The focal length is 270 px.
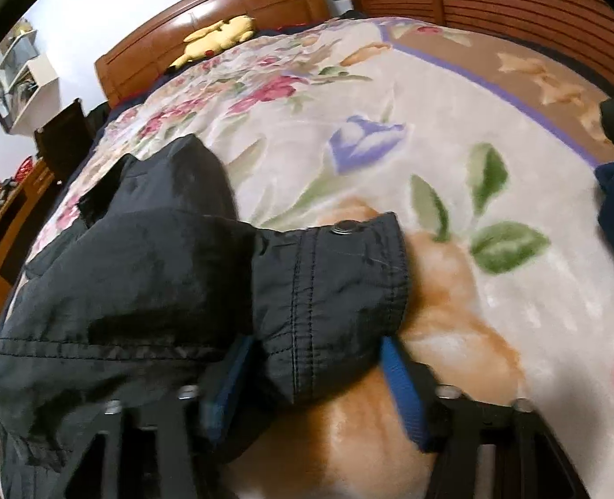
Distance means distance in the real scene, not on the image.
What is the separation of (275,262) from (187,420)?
7.9cm

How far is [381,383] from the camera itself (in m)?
0.096

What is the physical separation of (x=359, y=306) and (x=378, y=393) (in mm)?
36

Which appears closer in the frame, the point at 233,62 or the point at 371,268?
the point at 371,268

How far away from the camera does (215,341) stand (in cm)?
10.9

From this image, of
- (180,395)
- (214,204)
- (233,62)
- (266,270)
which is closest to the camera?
(180,395)

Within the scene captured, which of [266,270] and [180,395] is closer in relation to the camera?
[180,395]

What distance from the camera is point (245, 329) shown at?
0.379 ft

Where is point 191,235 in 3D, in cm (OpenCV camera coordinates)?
(-5.3, -0.7, 11.7)

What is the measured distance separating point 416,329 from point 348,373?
34mm

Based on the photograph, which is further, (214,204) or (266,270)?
(214,204)

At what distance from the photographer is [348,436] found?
86 millimetres

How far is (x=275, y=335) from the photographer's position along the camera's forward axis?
10.7 centimetres

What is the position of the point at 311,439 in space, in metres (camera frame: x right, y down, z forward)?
(0.001, 0.075, 0.090)

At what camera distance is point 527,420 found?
0.047 m

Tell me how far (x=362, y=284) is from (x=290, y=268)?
0.032 meters

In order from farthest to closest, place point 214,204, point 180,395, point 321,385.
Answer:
1. point 214,204
2. point 321,385
3. point 180,395

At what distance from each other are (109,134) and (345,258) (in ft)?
4.781

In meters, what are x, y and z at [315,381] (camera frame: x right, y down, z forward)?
(0.003, 0.051, 0.097)

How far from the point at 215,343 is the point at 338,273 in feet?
0.199

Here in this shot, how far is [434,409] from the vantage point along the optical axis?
63 millimetres

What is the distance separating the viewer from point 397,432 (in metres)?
0.080

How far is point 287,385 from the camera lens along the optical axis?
9.7 cm
